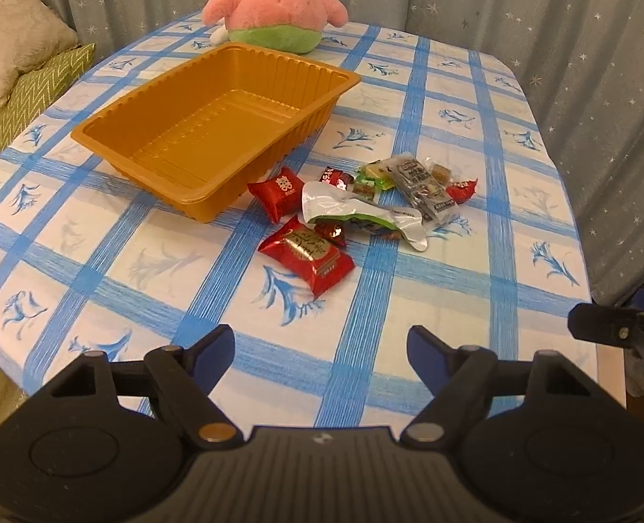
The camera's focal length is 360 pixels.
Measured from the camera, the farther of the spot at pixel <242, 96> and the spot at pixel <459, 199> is the spot at pixel <242, 96>.
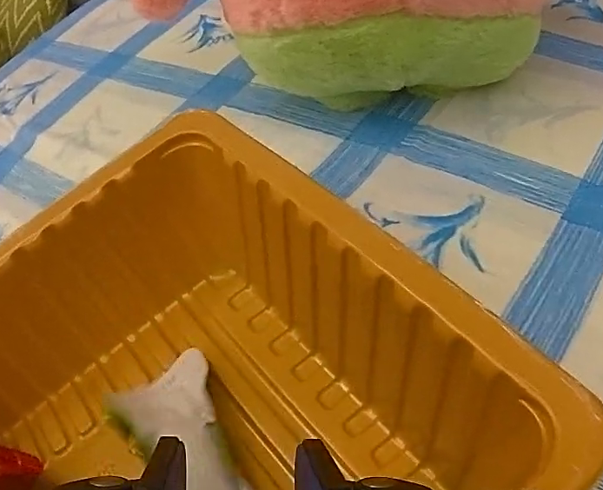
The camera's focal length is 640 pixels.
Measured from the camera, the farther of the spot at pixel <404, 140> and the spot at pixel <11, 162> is the spot at pixel <11, 162>.
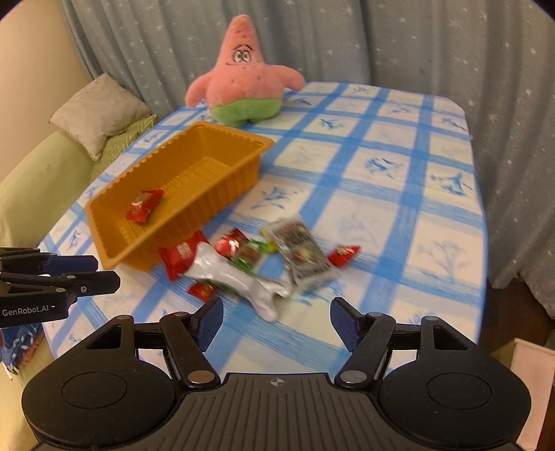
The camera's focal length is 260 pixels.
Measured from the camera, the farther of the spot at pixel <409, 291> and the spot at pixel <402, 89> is the spot at pixel <402, 89>.
